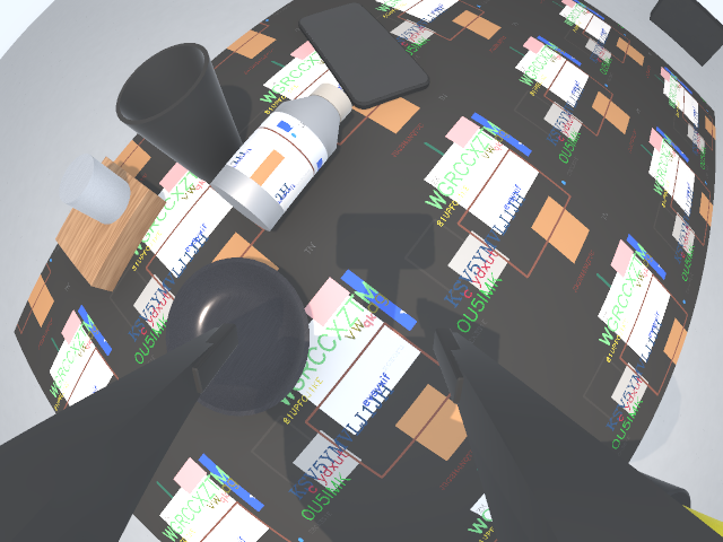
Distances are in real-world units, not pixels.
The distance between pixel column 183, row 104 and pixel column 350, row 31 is 20 centimetres.
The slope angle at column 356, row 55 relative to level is 0°.
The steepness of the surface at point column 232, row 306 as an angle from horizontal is 0°.
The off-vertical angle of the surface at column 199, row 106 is 6°.
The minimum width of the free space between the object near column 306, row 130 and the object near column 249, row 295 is 2 centimetres.
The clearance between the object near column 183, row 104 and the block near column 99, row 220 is 3 centimetres.
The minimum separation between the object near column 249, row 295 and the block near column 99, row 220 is 7 centimetres.
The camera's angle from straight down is 12°.
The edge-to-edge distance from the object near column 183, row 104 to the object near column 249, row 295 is 7 centimetres.
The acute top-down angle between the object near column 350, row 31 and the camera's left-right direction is 64°.
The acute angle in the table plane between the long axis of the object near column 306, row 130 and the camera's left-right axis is 55°.
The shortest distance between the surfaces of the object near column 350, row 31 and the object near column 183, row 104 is 9 centimetres.
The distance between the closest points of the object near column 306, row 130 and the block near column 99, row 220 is 6 centimetres.
